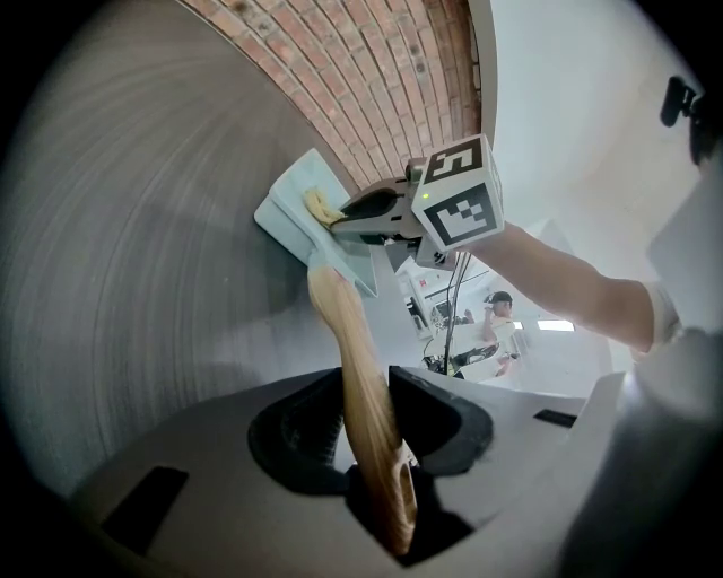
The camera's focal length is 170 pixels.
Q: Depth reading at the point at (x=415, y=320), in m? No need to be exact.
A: 1.29m
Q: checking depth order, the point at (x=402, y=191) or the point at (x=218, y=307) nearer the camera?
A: the point at (x=218, y=307)
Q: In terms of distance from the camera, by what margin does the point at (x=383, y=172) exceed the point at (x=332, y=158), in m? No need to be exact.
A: 0.21m
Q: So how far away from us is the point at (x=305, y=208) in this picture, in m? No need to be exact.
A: 0.20m
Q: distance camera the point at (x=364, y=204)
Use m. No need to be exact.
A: 0.21m
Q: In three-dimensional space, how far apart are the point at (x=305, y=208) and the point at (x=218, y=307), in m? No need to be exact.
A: 0.17m
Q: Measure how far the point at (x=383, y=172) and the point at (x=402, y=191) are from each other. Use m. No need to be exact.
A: 0.70m
